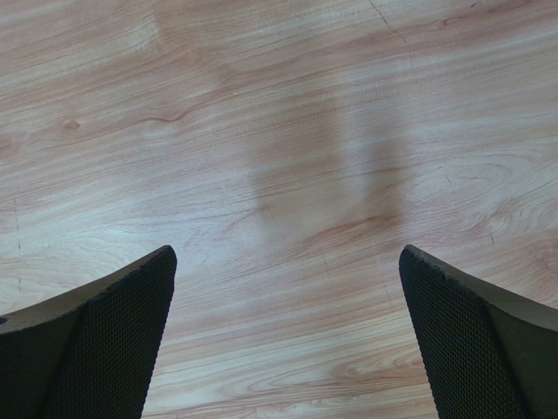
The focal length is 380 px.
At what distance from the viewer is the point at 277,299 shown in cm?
22.4

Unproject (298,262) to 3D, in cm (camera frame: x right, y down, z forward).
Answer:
(1.2, 3.1, 21.7)

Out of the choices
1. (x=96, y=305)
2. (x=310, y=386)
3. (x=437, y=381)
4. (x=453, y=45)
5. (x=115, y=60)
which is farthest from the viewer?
(x=310, y=386)

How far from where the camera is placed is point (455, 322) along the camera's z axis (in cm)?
10.0

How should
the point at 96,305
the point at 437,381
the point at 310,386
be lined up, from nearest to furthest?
the point at 96,305, the point at 437,381, the point at 310,386

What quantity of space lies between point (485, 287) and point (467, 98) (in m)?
0.12

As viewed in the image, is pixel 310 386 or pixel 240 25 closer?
pixel 240 25

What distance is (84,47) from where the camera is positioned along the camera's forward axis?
0.20 metres

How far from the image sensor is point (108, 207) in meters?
0.23

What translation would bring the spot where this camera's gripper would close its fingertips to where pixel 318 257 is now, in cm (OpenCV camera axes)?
(1.8, 1.1, 6.6)

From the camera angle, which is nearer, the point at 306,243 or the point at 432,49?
the point at 432,49

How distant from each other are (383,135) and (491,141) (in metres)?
0.06

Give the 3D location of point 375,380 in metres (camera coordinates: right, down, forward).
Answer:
(0.059, 0.105, 0.228)

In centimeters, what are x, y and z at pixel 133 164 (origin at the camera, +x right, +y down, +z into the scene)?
(-8.3, -2.6, 21.7)

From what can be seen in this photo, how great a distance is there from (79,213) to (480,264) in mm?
235

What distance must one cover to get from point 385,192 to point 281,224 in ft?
0.20

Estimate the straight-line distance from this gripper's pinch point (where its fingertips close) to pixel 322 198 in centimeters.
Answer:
6.5

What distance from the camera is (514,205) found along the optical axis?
19.4 cm

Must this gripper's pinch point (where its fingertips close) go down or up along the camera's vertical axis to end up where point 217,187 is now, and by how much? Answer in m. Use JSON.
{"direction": "up", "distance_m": 0.029}

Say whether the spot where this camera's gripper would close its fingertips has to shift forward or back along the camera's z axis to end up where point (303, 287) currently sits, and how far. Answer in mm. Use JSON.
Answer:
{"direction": "forward", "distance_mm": 71}

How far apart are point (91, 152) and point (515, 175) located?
0.768ft

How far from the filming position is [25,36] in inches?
8.20

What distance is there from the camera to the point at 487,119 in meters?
0.19

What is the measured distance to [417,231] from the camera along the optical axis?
0.20 metres

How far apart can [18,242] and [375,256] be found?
0.22 meters

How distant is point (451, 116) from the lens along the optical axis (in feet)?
0.62

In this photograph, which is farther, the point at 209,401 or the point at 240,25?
the point at 209,401
